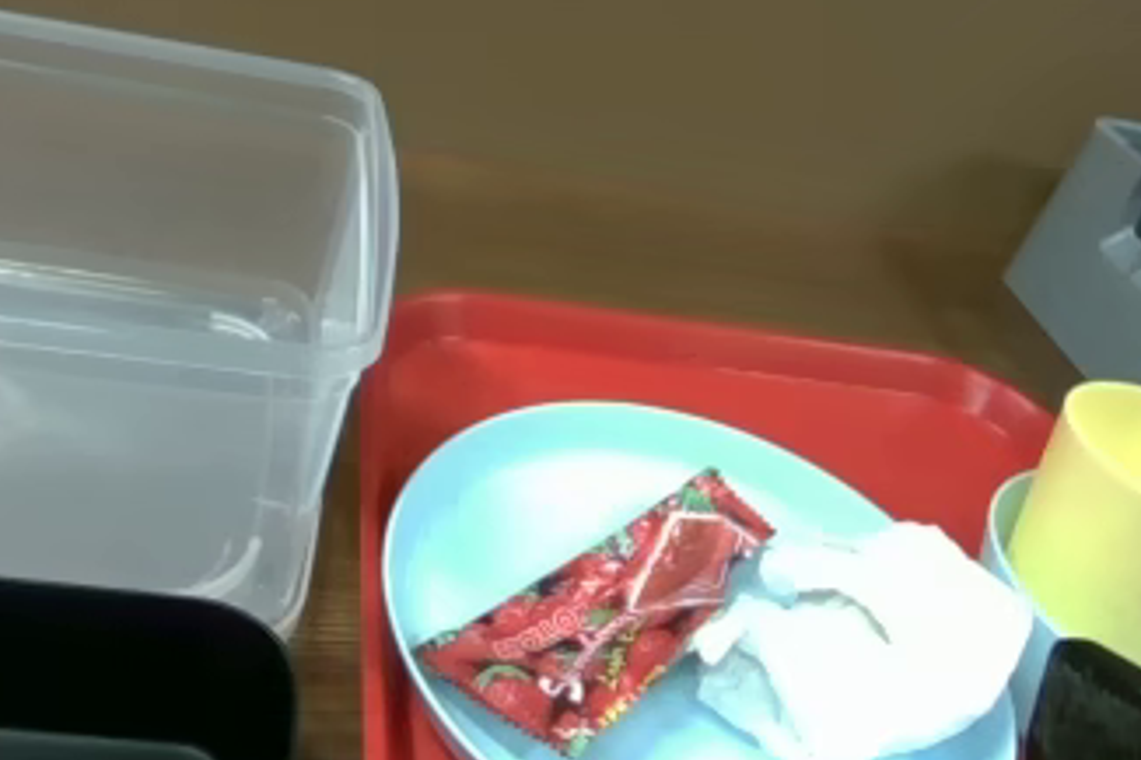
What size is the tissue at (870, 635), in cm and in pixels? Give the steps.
Actual size: about 7.8 cm
Opposite edges: (773, 755), (948, 541)
Apparent size = sqrt((948 - 773)^2 + (755 - 541)^2) = 276 px
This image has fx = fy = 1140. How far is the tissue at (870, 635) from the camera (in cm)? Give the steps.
Distance from the camera = focal length * actual size / apparent size = 1140 * 7.8 / 276 = 32.2 cm
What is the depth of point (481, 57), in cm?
60.4
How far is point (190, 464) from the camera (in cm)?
30.4
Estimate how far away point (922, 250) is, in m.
0.66
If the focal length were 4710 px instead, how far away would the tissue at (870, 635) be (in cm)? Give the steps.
Distance from the camera = focal length * actual size / apparent size = 4710 * 7.8 / 276 = 133.1 cm
